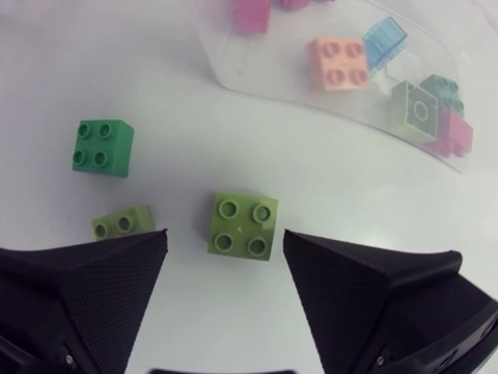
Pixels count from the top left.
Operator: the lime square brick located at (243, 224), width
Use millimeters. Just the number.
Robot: 31
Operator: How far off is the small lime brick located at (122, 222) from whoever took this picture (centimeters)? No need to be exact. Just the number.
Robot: 12
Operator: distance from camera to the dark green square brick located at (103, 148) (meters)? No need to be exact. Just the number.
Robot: 0.12
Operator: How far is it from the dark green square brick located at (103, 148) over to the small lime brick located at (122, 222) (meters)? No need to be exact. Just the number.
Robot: 0.04
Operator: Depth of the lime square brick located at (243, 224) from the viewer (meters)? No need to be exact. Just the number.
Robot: 0.11
